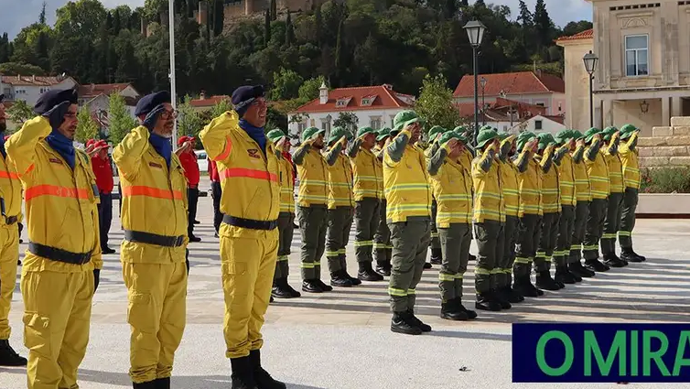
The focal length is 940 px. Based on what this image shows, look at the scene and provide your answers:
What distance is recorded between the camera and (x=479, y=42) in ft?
70.8

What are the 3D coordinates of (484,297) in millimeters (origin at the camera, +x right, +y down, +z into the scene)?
(1399, 1029, 9701)

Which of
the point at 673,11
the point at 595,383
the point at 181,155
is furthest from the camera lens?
the point at 673,11

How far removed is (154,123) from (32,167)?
807 mm

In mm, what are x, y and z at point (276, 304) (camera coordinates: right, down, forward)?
(-734, 1174, 10117)

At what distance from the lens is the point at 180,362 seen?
23.7ft

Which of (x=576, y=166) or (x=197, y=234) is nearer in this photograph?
(x=576, y=166)

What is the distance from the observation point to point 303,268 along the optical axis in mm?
11195

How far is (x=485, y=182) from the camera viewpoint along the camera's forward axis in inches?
382

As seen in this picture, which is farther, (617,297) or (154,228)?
(617,297)

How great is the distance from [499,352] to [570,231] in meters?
4.55

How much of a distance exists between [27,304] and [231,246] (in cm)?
166

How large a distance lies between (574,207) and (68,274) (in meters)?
8.20

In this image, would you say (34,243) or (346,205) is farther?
(346,205)

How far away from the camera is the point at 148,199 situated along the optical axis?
5.70 m

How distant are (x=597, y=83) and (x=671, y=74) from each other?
12.1 ft

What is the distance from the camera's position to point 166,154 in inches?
229

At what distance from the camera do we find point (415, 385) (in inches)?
261

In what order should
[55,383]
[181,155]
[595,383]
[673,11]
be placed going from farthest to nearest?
[673,11] → [181,155] → [595,383] → [55,383]

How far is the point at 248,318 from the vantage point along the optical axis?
6.37 meters

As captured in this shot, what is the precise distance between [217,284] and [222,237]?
17.2 feet

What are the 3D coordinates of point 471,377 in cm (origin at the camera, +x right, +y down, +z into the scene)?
(90, 130, 688)

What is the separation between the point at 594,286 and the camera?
1141 centimetres
